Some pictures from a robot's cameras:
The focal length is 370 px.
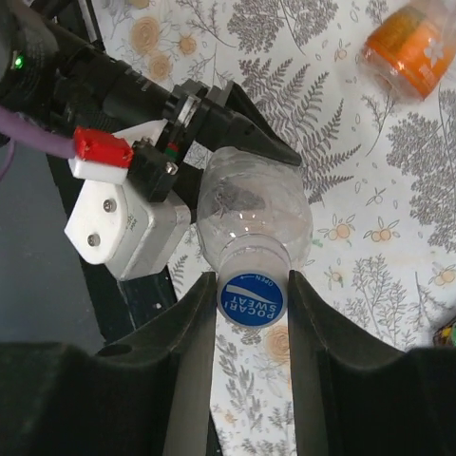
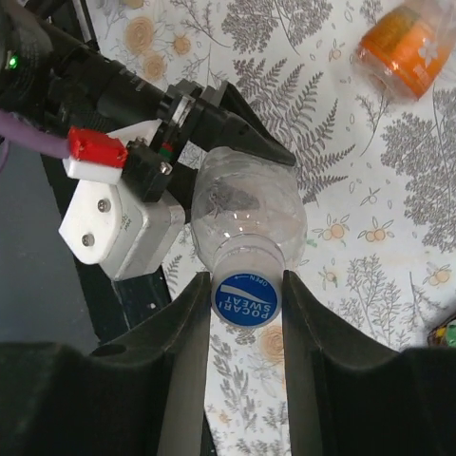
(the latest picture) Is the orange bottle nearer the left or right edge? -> right
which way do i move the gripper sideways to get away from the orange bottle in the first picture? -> left
